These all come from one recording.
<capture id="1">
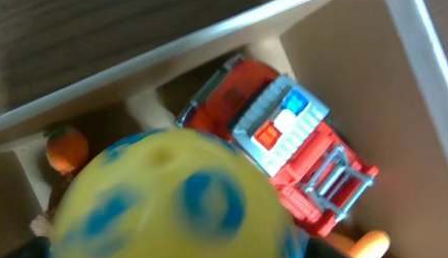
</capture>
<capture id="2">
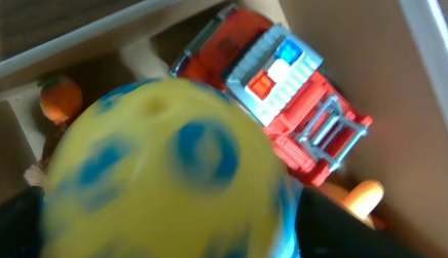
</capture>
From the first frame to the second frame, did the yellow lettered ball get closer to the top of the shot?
Yes
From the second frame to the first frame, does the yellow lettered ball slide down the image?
Yes
